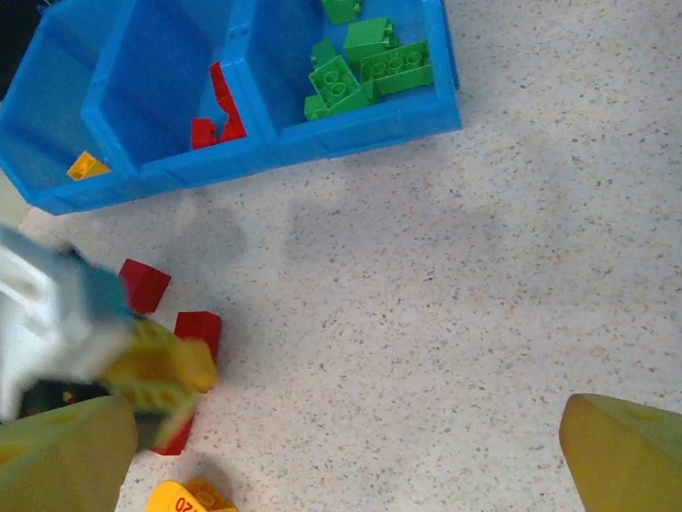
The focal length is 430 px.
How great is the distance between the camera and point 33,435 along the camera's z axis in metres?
0.072

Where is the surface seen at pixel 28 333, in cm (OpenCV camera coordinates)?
(-13.4, 3.3, 18.1)

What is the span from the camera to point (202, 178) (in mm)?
404

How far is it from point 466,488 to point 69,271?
0.243 m

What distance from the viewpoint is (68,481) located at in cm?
7.3

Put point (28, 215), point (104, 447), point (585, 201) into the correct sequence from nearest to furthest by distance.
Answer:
point (104, 447) → point (585, 201) → point (28, 215)

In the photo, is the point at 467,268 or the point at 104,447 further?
the point at 467,268

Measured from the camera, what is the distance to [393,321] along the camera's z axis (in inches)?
12.23

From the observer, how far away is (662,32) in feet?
1.035

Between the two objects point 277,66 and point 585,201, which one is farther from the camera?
point 277,66

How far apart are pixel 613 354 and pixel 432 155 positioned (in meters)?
0.193

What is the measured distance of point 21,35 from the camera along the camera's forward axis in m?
0.641

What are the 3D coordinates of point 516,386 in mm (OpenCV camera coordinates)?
(108, 80, 264)

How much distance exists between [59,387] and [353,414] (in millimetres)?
176

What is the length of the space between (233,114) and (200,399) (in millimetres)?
271

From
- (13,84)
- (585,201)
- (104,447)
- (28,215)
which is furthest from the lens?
(28,215)

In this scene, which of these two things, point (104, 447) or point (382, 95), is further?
point (382, 95)

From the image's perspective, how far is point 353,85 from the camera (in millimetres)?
344

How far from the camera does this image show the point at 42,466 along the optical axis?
6.6 centimetres

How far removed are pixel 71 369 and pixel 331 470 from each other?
173 mm

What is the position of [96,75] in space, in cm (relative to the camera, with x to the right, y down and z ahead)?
(-22.6, -16.7, 39.3)

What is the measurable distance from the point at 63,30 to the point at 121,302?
1.553ft

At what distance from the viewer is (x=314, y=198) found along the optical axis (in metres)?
0.382
